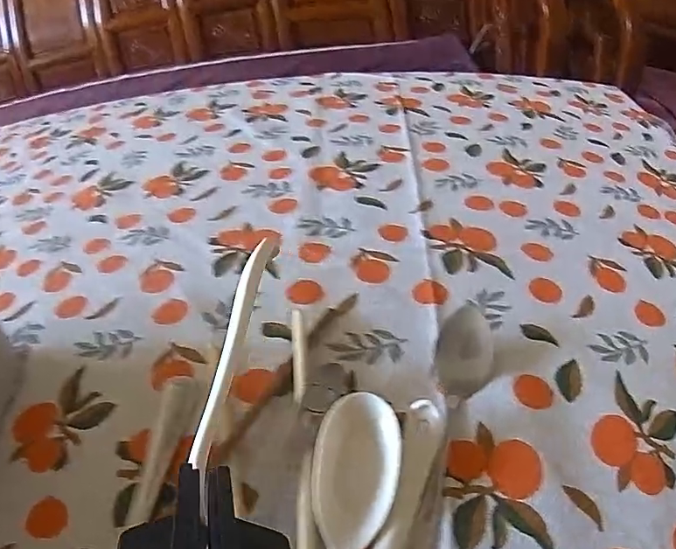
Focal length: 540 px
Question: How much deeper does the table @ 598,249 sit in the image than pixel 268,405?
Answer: 3.4 in

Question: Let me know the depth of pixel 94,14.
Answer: 46.2 in

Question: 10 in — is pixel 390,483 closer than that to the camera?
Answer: yes

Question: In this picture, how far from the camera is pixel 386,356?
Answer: 10.3 in

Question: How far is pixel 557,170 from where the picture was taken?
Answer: 16.2 in

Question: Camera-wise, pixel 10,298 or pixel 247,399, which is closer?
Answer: pixel 247,399

